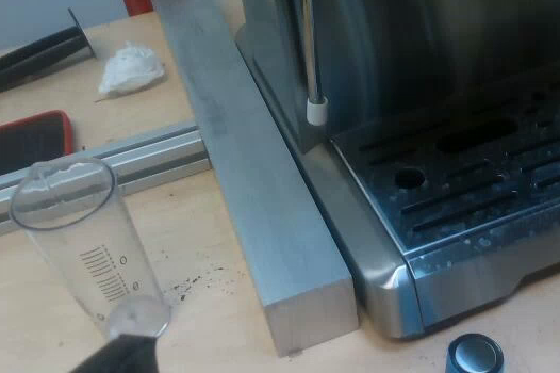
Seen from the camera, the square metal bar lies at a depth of 40.6 cm.
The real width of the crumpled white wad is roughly 5.3 cm.
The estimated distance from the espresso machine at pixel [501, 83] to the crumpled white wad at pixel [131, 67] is 32.0 cm.
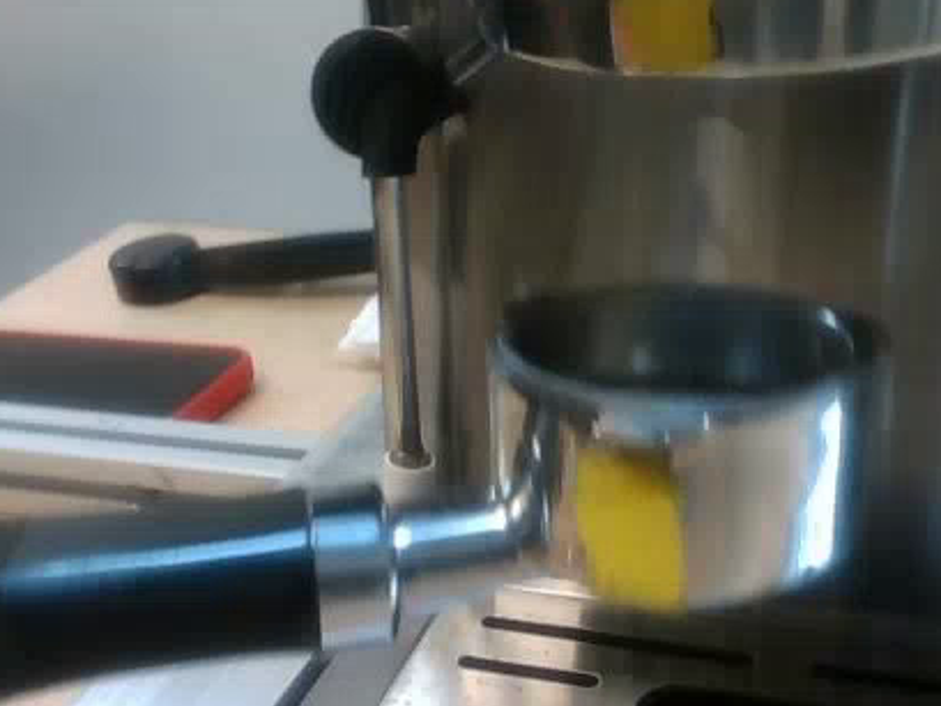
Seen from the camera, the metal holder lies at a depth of 20.6 cm.
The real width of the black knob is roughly 2.7 cm.
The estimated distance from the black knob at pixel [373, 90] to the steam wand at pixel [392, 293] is 4.6 cm.
